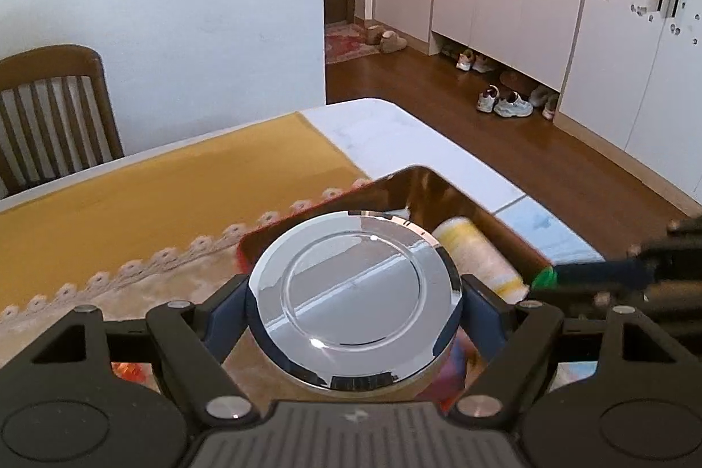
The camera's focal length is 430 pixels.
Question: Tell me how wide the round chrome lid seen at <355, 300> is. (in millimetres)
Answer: 68 mm wide.

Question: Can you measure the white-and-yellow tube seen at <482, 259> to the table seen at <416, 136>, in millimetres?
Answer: About 255 mm, straight-line.

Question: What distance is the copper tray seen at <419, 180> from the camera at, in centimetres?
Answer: Its depth is about 37.3 cm.

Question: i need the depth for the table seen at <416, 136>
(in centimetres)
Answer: Close to 52.7 cm.

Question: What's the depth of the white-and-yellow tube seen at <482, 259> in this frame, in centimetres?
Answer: 29.9 cm or so.

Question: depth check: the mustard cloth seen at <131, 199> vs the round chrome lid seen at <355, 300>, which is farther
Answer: It's the mustard cloth.

